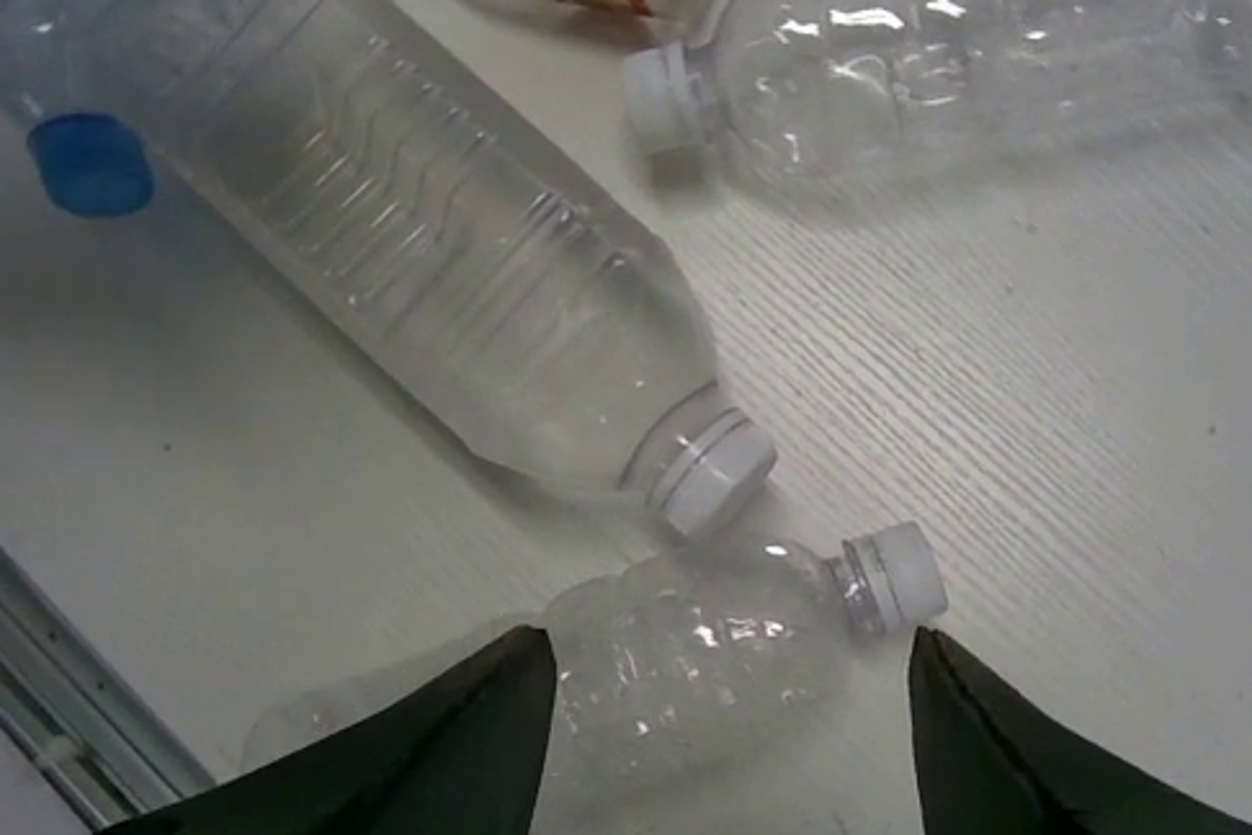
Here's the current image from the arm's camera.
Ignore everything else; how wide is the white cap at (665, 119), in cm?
2.2 cm

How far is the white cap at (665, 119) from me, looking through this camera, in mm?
317 mm

